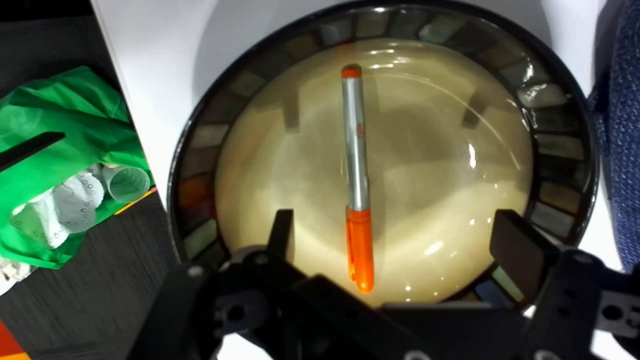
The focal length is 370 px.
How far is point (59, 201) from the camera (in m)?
0.763
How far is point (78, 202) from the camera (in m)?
0.782
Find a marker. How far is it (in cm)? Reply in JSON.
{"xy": [355, 149], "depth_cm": 19.7}
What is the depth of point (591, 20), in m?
0.201
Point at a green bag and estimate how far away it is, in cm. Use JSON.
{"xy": [65, 115], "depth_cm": 72.0}
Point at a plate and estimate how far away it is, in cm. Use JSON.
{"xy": [555, 145], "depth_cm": 19.0}
